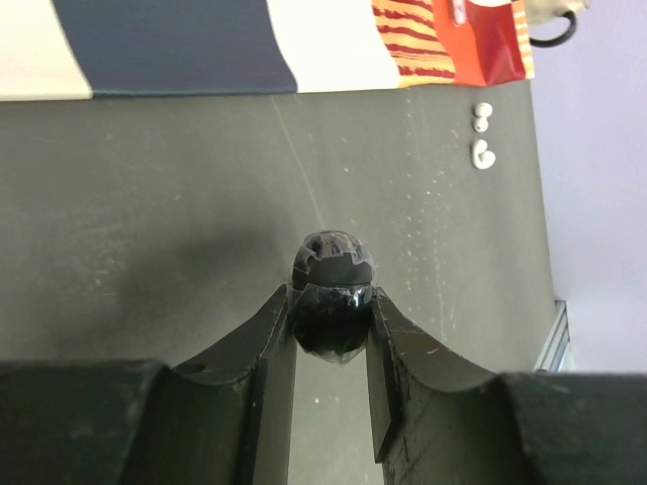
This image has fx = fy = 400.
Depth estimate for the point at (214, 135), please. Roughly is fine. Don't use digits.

Sixteen centimetres

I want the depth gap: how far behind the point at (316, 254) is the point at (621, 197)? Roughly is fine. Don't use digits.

Forty-eight centimetres

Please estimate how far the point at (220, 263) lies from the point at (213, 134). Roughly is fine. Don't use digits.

Five centimetres

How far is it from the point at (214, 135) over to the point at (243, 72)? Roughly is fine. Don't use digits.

Three centimetres

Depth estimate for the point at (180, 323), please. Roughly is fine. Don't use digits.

Fourteen centimetres

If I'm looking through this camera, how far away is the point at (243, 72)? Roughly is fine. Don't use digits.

Sixteen centimetres

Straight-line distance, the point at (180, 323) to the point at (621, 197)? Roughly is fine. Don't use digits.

Sixty-eight centimetres

